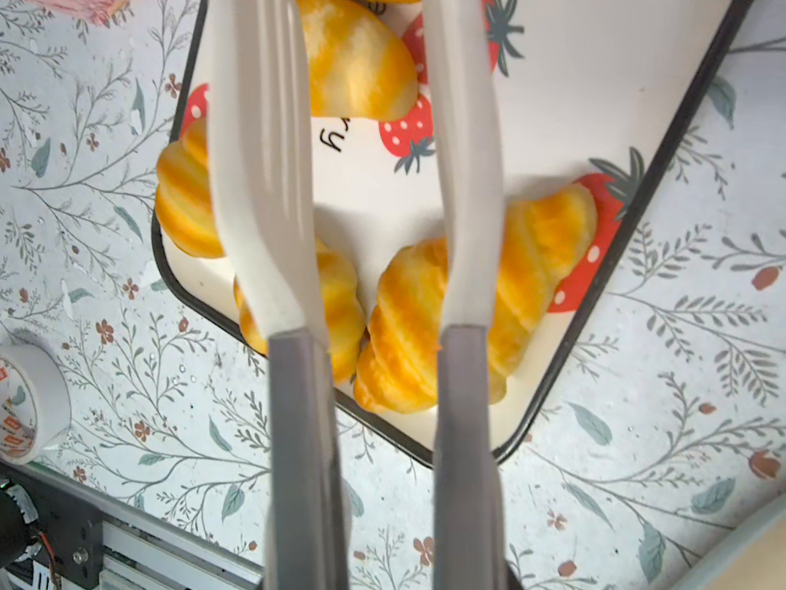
<question>The tray near column 618, row 37 is the target. Which way does the glossy golden striped croissant near column 359, row 58 have to move in the image to reach it, right or left?</question>
<answer>Right</answer>
<question>Up or down: which image direction moves the gripper away from the glossy golden striped croissant near column 359, row 58?</question>
<answer>Down</answer>
